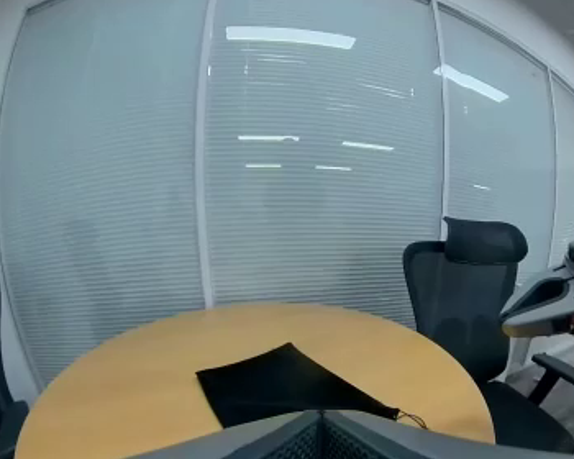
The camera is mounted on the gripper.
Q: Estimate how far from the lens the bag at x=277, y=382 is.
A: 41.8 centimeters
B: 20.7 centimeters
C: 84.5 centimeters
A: A
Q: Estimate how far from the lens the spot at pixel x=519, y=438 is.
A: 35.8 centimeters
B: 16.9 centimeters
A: A
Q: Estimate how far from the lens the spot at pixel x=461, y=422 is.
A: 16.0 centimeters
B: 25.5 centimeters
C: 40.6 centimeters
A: B
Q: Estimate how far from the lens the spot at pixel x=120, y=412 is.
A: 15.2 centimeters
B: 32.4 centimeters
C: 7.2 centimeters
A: B
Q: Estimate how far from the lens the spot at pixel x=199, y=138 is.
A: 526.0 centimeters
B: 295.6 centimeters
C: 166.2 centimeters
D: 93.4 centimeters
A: D
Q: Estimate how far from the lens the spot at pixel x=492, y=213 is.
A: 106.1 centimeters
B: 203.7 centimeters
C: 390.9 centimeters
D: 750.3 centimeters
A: A
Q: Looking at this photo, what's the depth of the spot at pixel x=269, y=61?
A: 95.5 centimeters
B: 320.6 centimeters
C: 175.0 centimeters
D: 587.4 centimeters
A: A
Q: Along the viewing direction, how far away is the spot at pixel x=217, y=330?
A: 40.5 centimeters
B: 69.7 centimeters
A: B
